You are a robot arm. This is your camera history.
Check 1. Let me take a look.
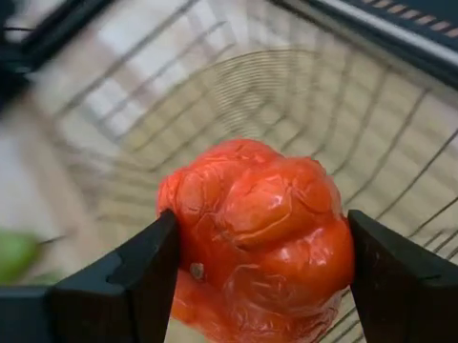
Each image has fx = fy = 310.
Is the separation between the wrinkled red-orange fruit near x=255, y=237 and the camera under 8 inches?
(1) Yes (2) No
1

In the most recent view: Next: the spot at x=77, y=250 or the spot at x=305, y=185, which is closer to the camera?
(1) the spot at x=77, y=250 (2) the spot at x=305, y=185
2

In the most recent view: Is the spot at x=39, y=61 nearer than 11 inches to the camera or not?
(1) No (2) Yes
1

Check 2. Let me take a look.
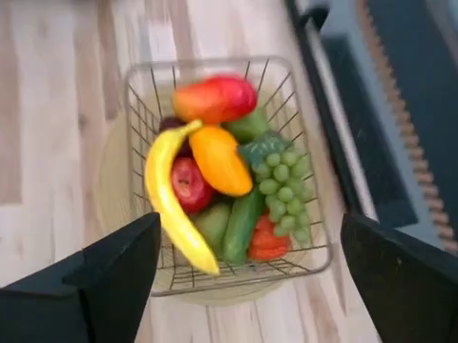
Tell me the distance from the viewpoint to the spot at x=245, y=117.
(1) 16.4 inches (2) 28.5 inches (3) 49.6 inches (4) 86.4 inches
1

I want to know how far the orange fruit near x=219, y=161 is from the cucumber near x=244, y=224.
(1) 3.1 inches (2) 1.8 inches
1

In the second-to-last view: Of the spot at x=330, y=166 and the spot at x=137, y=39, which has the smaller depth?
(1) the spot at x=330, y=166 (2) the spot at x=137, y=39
1

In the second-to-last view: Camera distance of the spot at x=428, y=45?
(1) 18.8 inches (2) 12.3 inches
2

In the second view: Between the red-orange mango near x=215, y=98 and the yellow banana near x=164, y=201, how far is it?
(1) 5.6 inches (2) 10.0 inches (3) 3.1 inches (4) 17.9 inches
1

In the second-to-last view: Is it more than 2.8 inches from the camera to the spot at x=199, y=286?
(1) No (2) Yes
2

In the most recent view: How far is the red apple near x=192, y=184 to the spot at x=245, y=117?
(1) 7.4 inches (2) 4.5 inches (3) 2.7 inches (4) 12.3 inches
2

